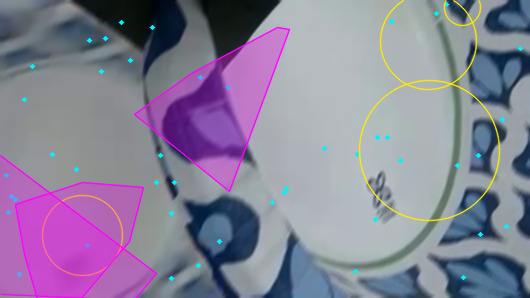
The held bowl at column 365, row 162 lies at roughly 160 millimetres from the camera.
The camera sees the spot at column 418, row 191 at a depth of 171 millimetres.
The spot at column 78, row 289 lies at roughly 231 millimetres from the camera.
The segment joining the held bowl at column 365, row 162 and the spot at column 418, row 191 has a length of 27 millimetres.
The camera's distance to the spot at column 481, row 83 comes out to 182 millimetres.
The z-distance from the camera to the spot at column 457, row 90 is 184 millimetres.
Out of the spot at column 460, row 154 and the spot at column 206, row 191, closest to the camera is the spot at column 206, row 191.
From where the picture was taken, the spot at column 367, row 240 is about 154 millimetres away.
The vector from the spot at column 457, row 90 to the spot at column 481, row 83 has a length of 9 millimetres.
